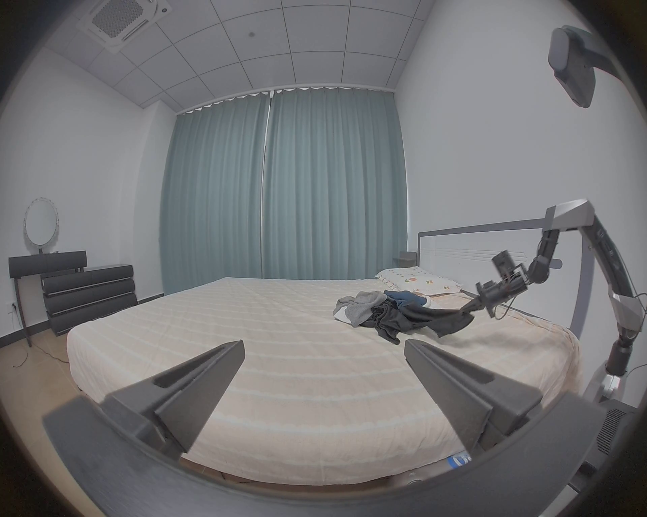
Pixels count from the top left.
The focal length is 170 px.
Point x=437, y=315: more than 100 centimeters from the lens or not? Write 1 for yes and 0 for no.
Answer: 0
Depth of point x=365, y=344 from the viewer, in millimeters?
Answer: 530 millimeters
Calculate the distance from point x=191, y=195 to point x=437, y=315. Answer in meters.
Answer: 2.740 meters
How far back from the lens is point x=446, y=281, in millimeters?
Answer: 1037 millimeters
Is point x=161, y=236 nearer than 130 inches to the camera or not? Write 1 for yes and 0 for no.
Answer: 1
